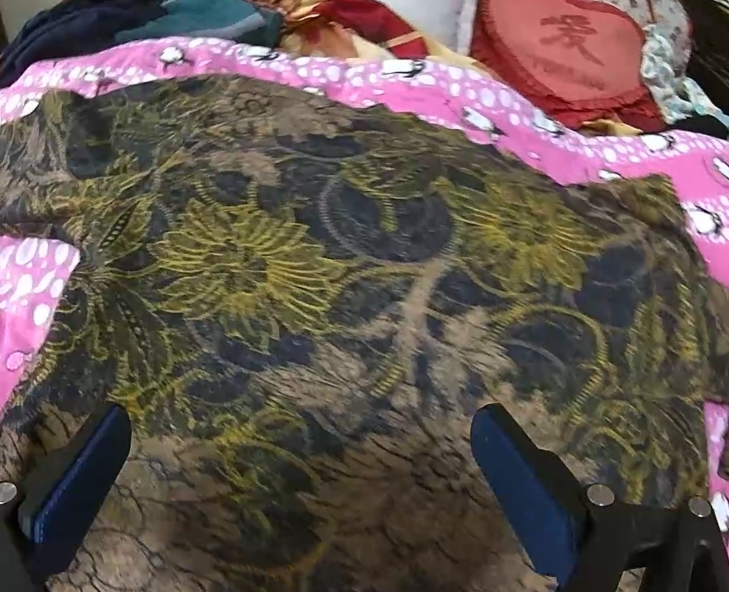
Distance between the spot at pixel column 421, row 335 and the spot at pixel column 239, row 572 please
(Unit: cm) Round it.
15 centimetres
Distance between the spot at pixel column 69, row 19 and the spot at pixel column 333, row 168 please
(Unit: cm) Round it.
52 centimetres
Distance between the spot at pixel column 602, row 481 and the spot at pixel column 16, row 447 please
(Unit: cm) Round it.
30 centimetres
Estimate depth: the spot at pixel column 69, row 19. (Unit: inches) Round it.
15 inches
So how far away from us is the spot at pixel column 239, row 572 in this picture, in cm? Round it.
15 centimetres
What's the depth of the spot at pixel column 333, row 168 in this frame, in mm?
243 millimetres
